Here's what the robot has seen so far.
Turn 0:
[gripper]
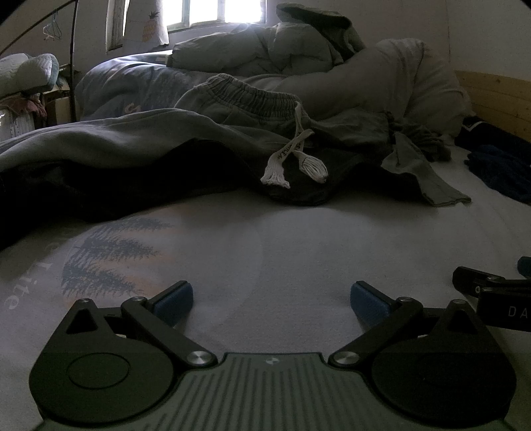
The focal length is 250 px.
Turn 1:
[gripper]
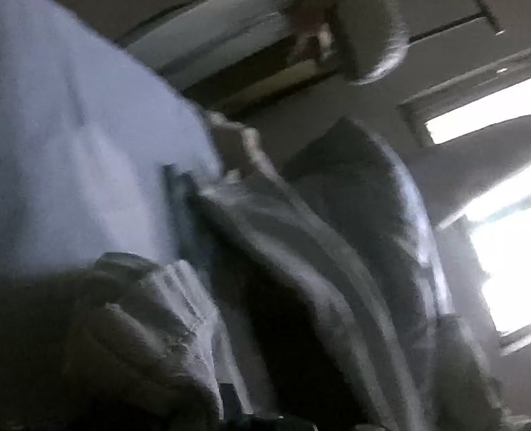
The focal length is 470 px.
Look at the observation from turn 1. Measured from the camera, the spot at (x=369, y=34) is 954 mm away.
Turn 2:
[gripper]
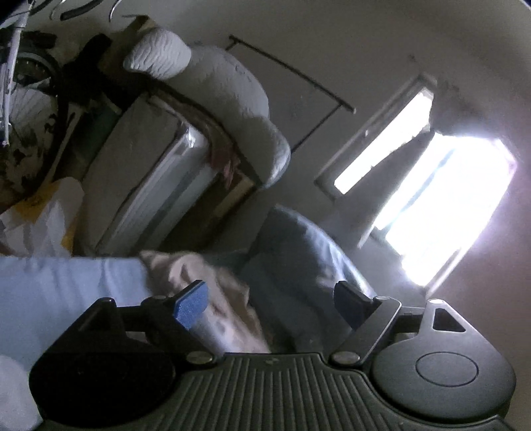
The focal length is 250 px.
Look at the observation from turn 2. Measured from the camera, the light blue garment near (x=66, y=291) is 271 mm away.
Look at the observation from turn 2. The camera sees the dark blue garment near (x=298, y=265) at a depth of 776 mm.
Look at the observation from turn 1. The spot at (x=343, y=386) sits 338 mm from the camera.
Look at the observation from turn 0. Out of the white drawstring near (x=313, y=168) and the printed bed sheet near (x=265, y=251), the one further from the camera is the white drawstring.
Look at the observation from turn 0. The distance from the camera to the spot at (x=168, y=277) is 148 mm.
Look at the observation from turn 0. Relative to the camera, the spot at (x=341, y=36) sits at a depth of 554 mm.
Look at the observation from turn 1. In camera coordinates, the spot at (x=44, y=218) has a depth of 179 mm.
